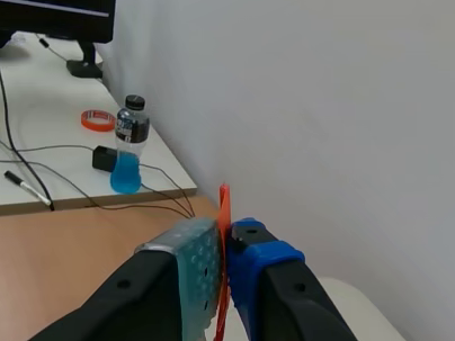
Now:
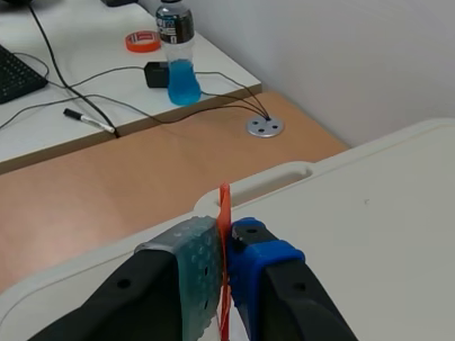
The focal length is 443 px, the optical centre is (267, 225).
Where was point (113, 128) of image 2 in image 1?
[49, 201]
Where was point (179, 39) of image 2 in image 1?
[133, 140]
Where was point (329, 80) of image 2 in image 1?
[254, 206]
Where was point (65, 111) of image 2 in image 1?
[6, 173]
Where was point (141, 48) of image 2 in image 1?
[94, 127]
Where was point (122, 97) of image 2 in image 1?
[65, 171]
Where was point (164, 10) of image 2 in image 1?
[126, 114]
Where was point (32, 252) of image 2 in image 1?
out of view
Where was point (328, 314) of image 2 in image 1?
on the gripper
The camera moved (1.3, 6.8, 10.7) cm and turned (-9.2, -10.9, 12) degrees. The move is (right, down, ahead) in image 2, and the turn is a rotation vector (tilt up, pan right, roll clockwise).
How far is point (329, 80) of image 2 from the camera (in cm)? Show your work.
In image 1: (254, 206)
Lens distortion: small
Without the rotation = (254, 206) rotated by (9.2, 10.9, -12) degrees = (328, 128)
Parallax in y = 128 − 80 = 48 px
Pixels from centre = 128 − 225 = -97 px
Depth = (focal length × move down − pixels from centre × move ahead) ÷ parallax = (443 × 6.8 − (-97) × 10.7) ÷ 48 = (3012.4 − (-1037.9)) ÷ 48 = 4050.3 ÷ 48 = 84.4 cm
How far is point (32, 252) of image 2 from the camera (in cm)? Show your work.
In image 1: out of view, so can't triangulate
Depth ≈ 66.3 cm
